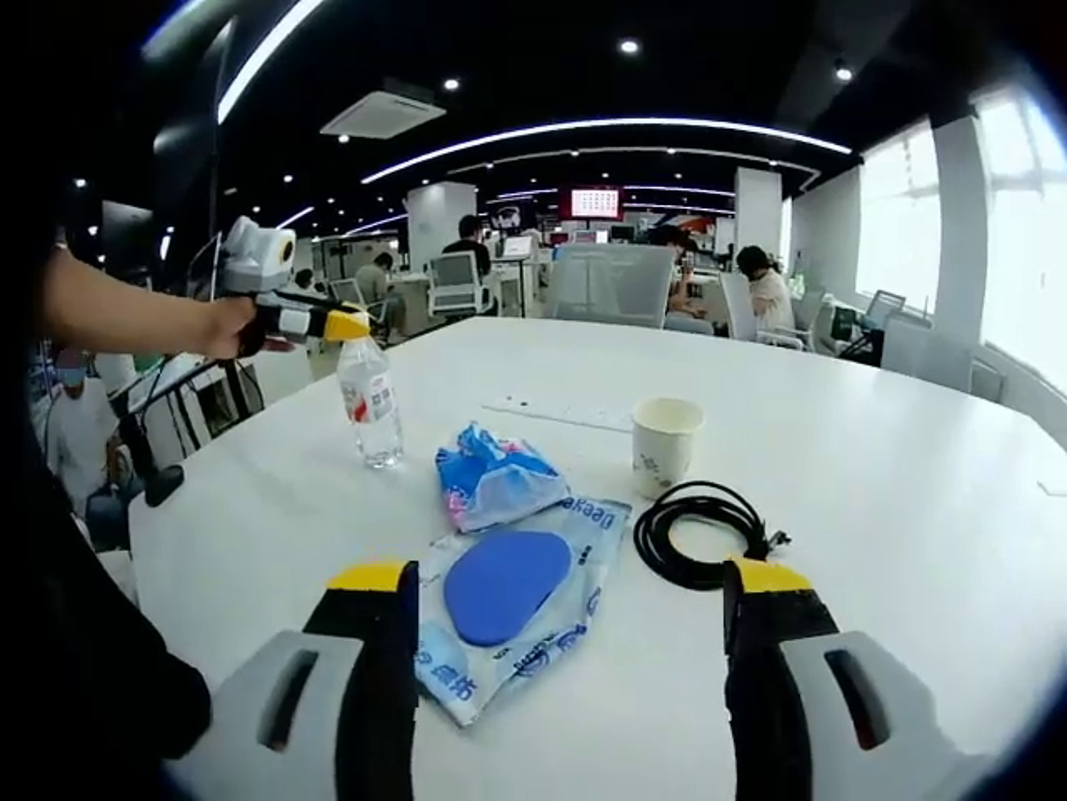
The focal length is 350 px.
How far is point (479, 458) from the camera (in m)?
0.338
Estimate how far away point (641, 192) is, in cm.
497.9
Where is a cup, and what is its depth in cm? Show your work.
Location: (669, 424)
Opposite edges: (632, 445), (691, 451)
Size in pixels = √((691 - 632)² + (451 - 445)²) = 59 px
Real size ≈ 5.6 cm
Distance = focal length × real size / size in pixels = 350 × 5.6 / 59 = 33.2 cm
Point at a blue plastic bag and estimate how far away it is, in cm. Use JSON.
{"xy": [497, 483], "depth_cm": 28.2}
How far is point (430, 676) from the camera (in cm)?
15.7
